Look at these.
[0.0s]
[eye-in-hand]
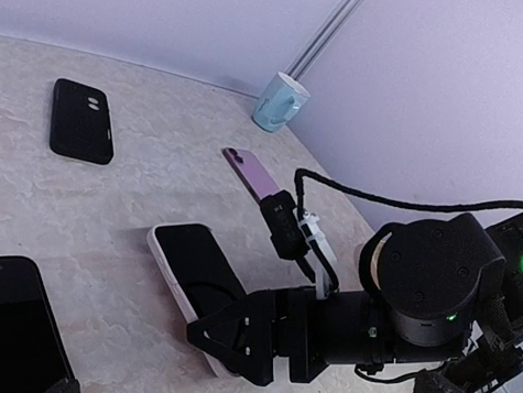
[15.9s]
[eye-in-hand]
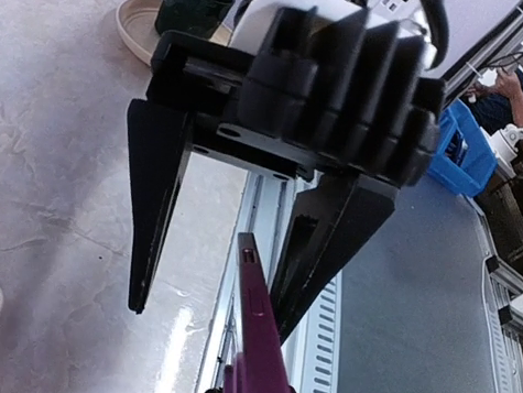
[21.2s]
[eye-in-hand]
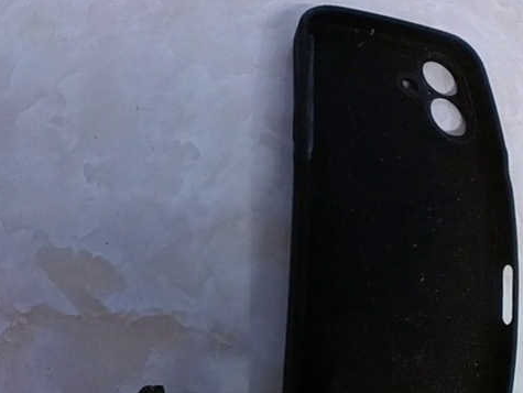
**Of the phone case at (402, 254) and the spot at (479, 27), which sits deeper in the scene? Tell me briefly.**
The spot at (479, 27) lies farther out.

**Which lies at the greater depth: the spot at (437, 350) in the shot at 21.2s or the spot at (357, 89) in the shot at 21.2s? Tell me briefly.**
The more distant is the spot at (357, 89) in the shot at 21.2s.

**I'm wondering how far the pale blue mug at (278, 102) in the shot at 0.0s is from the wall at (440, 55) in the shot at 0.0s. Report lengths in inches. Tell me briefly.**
About 15.3 inches.

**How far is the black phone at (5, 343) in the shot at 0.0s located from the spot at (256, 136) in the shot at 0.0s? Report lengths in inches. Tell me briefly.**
roughly 24.2 inches

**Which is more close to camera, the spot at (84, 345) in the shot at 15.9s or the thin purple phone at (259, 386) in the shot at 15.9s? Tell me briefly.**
The thin purple phone at (259, 386) in the shot at 15.9s.

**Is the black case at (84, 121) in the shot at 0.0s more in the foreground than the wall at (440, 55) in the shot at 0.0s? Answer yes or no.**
yes

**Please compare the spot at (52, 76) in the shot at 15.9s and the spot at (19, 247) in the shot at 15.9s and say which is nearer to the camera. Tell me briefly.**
That would be the spot at (19, 247) in the shot at 15.9s.

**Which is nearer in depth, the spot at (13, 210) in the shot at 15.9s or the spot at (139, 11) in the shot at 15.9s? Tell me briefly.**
The spot at (13, 210) in the shot at 15.9s is nearer.

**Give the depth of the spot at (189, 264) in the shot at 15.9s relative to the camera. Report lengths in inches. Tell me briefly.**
The camera is 12.3 inches from the spot at (189, 264) in the shot at 15.9s.

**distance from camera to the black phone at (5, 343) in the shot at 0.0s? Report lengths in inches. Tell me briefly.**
Looks like 7.9 inches.

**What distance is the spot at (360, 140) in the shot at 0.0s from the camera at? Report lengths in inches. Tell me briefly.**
That's 35.2 inches.

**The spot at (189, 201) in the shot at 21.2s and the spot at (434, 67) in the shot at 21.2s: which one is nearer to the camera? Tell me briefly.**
The closer one is the spot at (189, 201) in the shot at 21.2s.

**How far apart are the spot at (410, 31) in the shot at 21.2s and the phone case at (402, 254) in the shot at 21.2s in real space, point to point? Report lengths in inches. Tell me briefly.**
Close to 3.4 inches.

